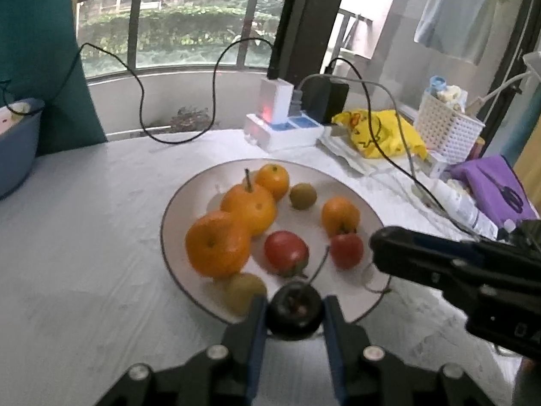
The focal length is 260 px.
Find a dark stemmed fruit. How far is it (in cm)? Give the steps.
Position in the image: (295, 310)
Endpoints: (273, 334), (317, 290)
Size in pixels = √((317 − 273)² + (334 − 290)²) = 62 px
Physical size ≈ 2.7 cm
Depth = focal length × physical size ÷ size in pixels = 260 × 2.7 ÷ 62 = 11.3 cm
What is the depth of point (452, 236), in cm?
28.4
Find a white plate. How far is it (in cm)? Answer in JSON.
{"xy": [175, 262], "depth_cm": 15.3}
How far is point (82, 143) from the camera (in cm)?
24.7
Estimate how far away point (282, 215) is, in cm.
23.5
